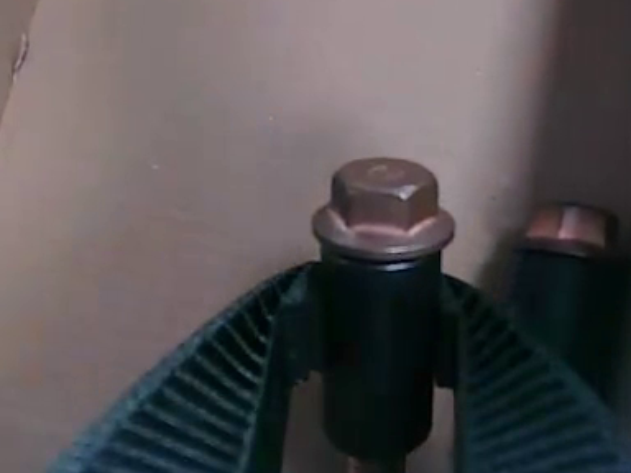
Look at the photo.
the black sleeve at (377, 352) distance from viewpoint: 12.1 cm
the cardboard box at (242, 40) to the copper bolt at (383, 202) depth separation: 5.4 cm
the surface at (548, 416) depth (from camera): 9.4 cm
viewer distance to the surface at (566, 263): 12.3 cm
